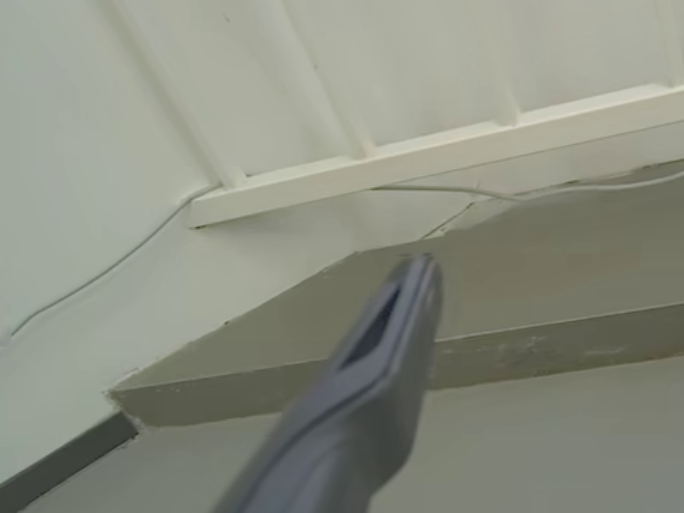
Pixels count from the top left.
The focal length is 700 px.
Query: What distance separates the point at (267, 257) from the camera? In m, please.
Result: roughly 1.052 meters
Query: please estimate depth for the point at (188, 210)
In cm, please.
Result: roughly 98.4 centimeters
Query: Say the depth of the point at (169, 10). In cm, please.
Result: roughly 90.5 centimeters
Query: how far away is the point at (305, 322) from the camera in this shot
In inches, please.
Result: roughly 38.0 inches
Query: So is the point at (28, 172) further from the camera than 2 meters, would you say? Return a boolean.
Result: false
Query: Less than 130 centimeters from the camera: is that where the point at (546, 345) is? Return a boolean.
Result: true
